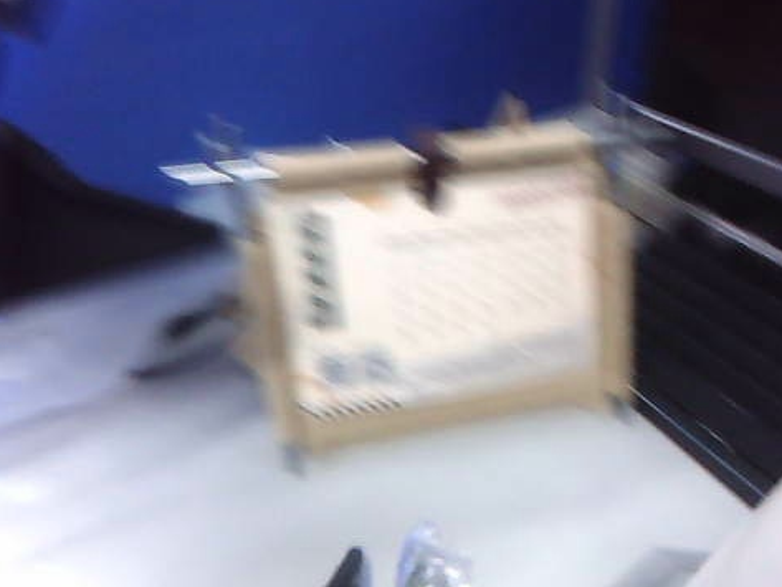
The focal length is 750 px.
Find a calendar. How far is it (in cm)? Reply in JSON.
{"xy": [445, 286], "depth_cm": 39.4}
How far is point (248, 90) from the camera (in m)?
0.55
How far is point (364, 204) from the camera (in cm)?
37.9
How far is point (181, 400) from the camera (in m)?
0.45
